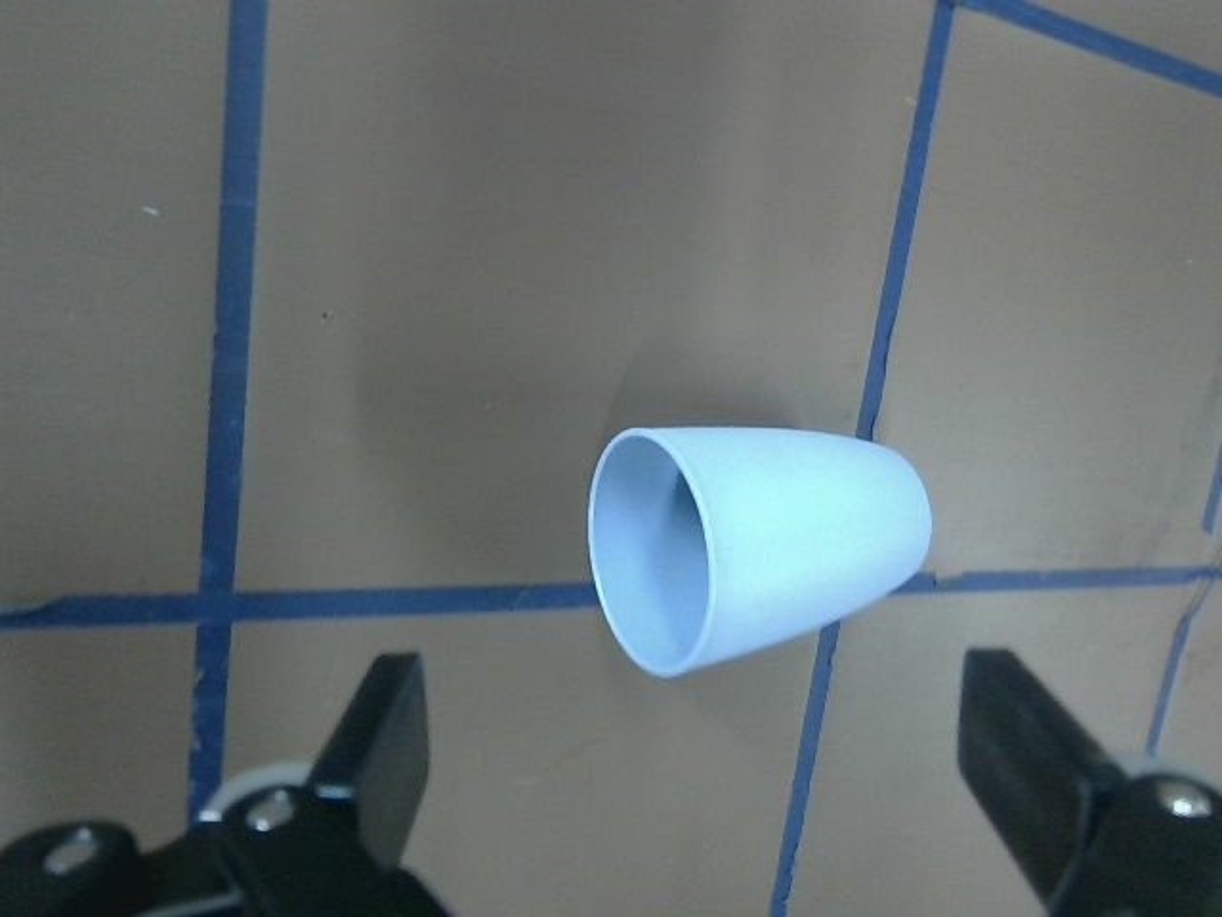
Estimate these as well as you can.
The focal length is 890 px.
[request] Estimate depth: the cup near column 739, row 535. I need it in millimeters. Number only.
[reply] 261
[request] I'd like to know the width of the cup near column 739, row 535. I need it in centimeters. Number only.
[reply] 7.1
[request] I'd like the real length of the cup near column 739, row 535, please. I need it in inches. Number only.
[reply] 4.7
